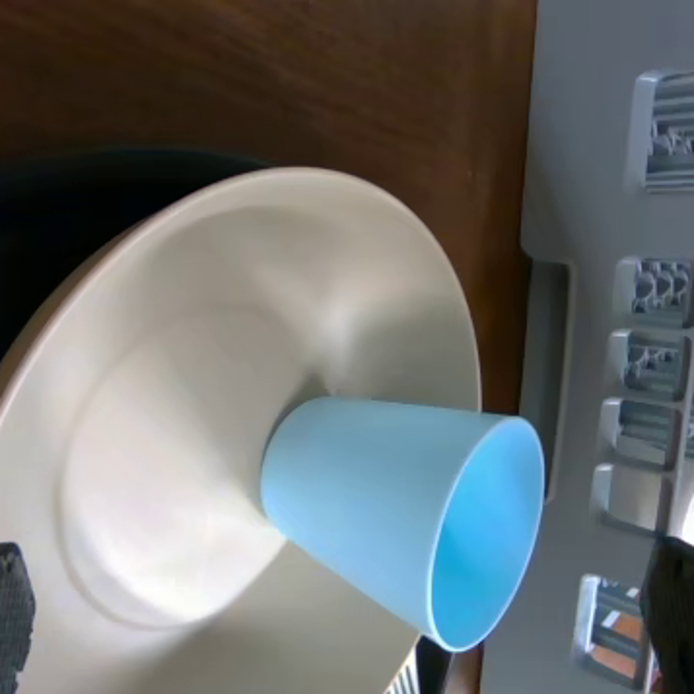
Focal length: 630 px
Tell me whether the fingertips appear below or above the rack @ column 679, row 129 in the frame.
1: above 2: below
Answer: 2
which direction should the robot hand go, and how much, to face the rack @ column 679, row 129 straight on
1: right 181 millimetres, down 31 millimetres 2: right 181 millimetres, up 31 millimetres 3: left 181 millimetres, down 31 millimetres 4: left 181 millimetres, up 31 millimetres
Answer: 2
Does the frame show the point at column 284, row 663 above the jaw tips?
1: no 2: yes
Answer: 1
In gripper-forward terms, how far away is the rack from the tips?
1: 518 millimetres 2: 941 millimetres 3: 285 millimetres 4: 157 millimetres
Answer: 3
